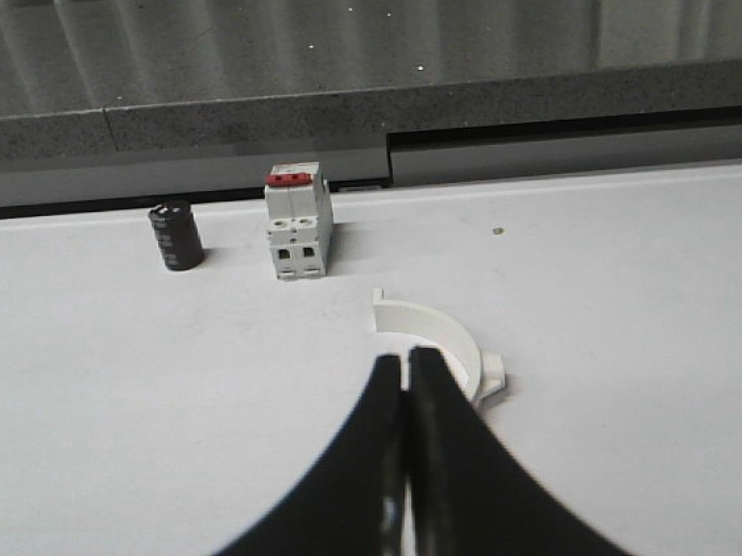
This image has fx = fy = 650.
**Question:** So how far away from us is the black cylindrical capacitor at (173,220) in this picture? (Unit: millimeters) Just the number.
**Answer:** 476

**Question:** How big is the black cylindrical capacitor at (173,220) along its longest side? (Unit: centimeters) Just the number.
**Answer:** 5.2

